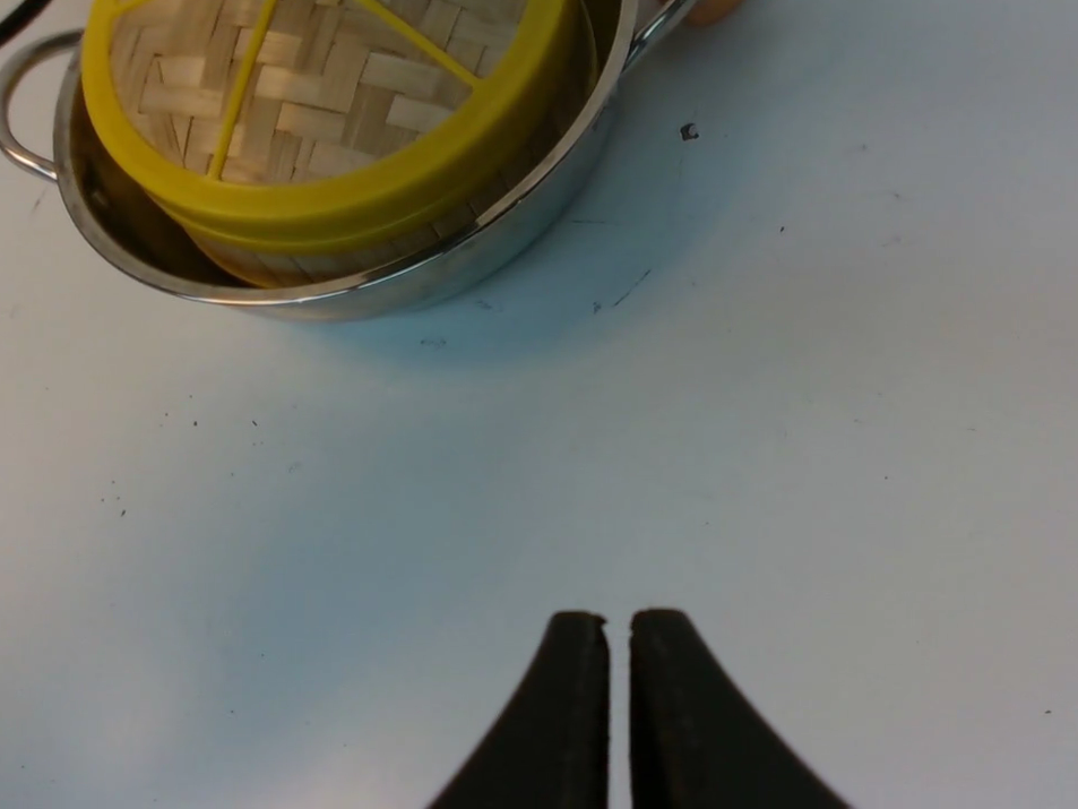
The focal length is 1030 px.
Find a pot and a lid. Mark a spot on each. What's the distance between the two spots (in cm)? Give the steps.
Pot: at (129, 230), depth ≈ 41.6 cm
Lid: at (310, 117), depth ≈ 37.8 cm
Offset in the image plane ≈ 8.9 cm
Depth offset = 41.6 − 37.8 = 3.8 cm
Distance = √(offset in the image plane² + depth offset²) = √(8.9² + 3.8²) = 9.7 cm
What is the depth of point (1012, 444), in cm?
37.7
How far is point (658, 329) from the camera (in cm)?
42.7
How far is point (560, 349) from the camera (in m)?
0.434
